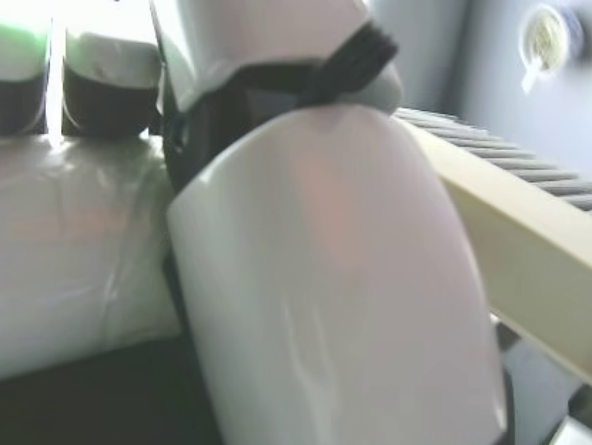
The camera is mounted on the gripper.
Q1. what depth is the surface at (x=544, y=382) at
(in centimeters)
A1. 43.7 centimeters.

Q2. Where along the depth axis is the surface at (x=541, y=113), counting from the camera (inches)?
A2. 13.5 inches.

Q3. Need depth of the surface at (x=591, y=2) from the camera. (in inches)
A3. 11.1 inches.

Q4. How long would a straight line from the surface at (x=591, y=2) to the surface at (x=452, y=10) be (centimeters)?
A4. 12.5 centimeters.

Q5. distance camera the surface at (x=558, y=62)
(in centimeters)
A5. 29.6 centimeters.

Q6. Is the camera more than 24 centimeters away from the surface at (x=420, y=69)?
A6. Yes.

